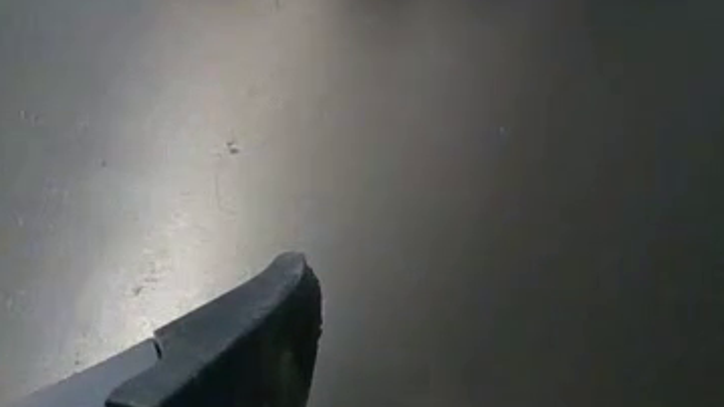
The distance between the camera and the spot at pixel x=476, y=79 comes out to 24.7 cm.
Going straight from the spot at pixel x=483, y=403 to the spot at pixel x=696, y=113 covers 14.5 cm.
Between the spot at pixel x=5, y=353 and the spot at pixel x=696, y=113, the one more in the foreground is the spot at pixel x=5, y=353.
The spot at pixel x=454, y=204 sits 23.4 cm from the camera.
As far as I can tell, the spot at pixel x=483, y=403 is 21.7 cm from the camera.
